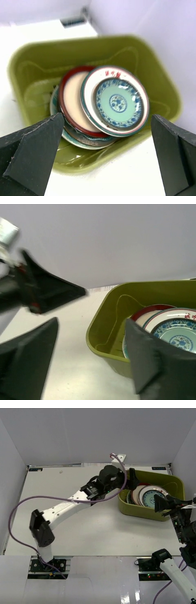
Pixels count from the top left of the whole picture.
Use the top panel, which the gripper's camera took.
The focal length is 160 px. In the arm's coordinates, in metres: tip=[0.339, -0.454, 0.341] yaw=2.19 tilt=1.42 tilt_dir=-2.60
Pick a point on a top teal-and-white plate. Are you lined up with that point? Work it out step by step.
Top teal-and-white plate: at (117, 101)
Where the gripper would land if lowered straight down: (55, 162)
Offset right in the picture ≈ 0.122 m
Offset up in the picture ≈ 0.151 m
Picture right, in the arm's axes = (cos(yaw), sin(yaw)) = (cos(2.19), sin(2.19)) = (-0.580, 0.814)
Picture up, in the arm's axes = (-sin(yaw), cos(yaw)) = (-0.814, -0.580)
Move = offset right · picture right + offset up · picture up = 0.122 · (-0.580, 0.814) + 0.151 · (-0.814, -0.580) = (-0.194, 0.012) m
Goal = tip + move = (0.339, -0.454) + (-0.194, 0.012) = (0.145, -0.442) m
Length of the move = √((-0.194)² + 0.012²) = 0.194 m
Lined up (within 0.02 m)? 0.194 ≥ 0.02, so no
